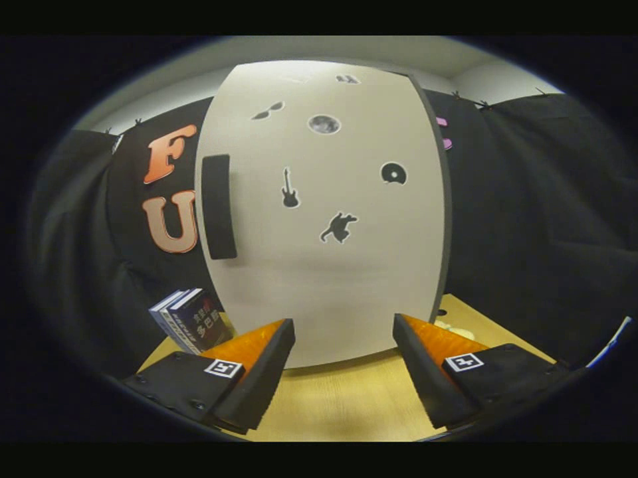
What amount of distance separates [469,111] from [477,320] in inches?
46.53

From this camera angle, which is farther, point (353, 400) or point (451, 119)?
point (451, 119)

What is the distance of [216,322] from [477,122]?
1584 millimetres

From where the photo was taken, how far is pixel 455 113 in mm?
760

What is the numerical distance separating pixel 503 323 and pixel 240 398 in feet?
4.358

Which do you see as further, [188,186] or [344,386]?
[188,186]

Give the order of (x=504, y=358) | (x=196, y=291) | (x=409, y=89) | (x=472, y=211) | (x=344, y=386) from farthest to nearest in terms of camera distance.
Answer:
(x=472, y=211), (x=196, y=291), (x=344, y=386), (x=409, y=89), (x=504, y=358)

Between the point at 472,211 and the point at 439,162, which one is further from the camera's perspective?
the point at 472,211

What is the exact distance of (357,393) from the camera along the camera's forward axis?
385 millimetres

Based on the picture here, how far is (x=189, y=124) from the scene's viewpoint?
747 mm

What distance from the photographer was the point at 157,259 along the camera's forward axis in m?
0.837

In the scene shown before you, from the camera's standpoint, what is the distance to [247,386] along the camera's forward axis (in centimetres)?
6.6

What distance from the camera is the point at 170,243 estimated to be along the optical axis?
826mm

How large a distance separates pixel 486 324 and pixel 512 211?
71.8cm

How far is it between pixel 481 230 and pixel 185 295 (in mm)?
1234

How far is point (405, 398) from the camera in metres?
0.338

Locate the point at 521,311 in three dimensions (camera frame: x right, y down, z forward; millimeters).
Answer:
(1032, 424, 690)

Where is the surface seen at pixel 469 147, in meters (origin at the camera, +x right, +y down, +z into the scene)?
(0.709, -0.525, 0.780)

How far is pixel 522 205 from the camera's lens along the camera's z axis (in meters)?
0.721

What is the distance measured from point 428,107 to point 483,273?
37.98 inches

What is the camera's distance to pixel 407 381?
1.289 feet

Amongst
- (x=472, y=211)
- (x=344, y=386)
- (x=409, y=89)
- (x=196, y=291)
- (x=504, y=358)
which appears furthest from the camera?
(x=472, y=211)

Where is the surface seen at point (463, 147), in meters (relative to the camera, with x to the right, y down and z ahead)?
(0.668, -0.518, 0.780)
